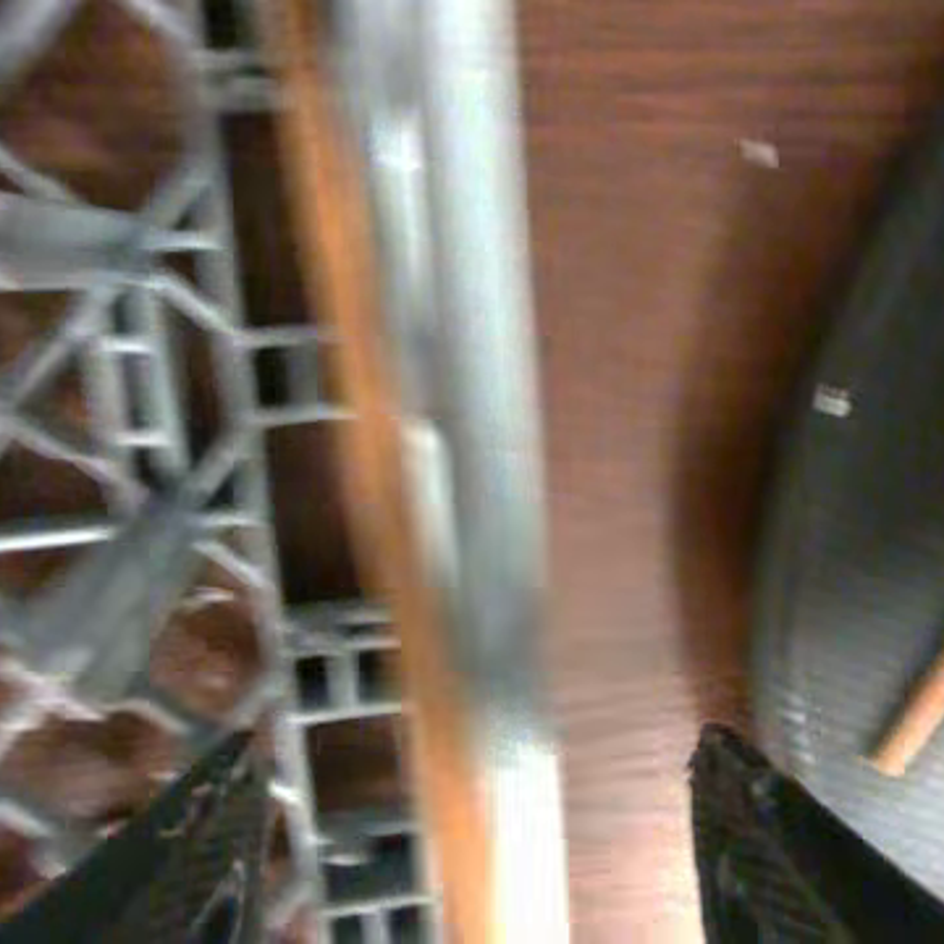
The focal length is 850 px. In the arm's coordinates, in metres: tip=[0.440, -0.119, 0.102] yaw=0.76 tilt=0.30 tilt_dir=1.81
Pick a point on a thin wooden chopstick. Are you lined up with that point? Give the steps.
Thin wooden chopstick: pixel (350, 394)
Where the gripper would land: (469, 742)
Gap right in the image ≈ -0.013 m
Gap up in the image ≈ 0.033 m
Image right, in the arm's axes = (cos(yaw), sin(yaw)) = (cos(0.76), sin(0.76)) = (0.725, 0.689)
Image up, in the arm's axes = (-sin(yaw), cos(yaw)) = (-0.689, 0.725)
Move = gap right · image right + gap up · image up = -0.013 · (0.725, 0.689) + 0.033 · (-0.689, 0.725) = (-0.032, 0.015) m
Target = tip + move = (0.440, -0.119) + (-0.032, 0.015) = (0.408, -0.104) m
Distance to move = √((-0.032)² + 0.015²) = 0.035 m
Lined up (within 0.02 m)? 0.035 ≥ 0.02, so no
